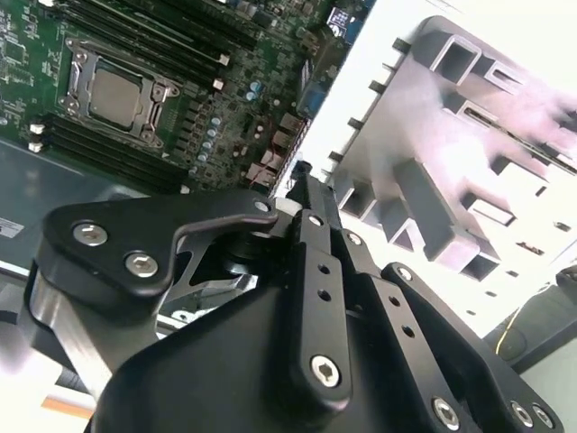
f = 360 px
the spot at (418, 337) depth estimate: 85 millimeters
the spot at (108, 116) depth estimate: 333 millimeters
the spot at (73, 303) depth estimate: 71 millimeters
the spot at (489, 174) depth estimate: 370 millimeters
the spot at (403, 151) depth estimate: 361 millimeters
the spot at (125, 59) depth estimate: 310 millimeters
